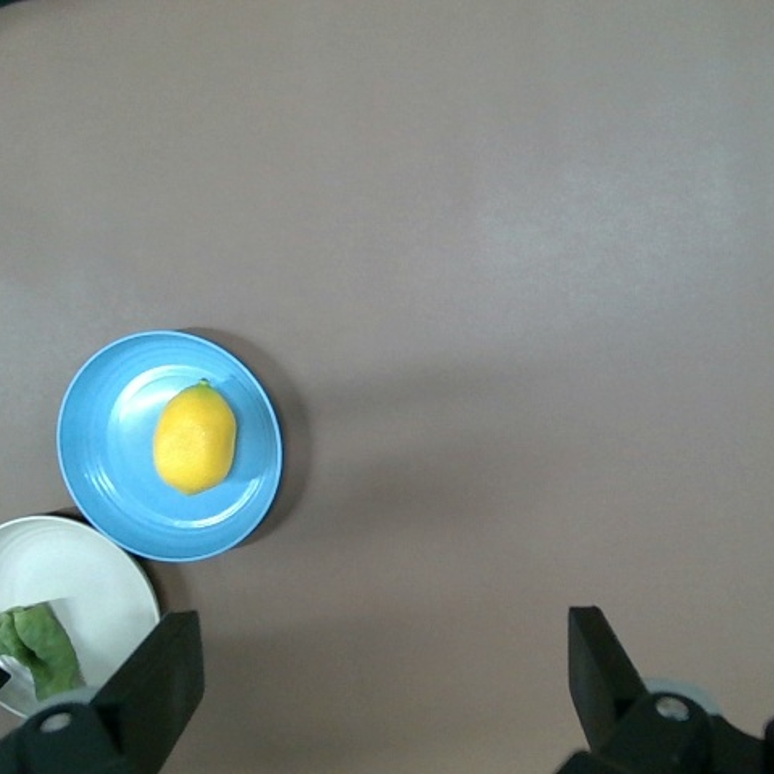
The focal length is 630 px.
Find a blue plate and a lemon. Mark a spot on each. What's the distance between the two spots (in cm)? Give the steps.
Blue plate: at (113, 402), depth ≈ 53.8 cm
Lemon: at (192, 444), depth ≈ 47.9 cm
Difference in the image plane ≈ 9.6 cm
Depth difference = 53.8 - 47.9 = 5.9 cm
Total distance = √(difference in the image plane² + depth difference²) = √(9.6² + 5.9²) = 11.3 cm
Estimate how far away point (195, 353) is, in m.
0.52
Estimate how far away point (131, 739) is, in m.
0.11
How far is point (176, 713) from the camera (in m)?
0.13
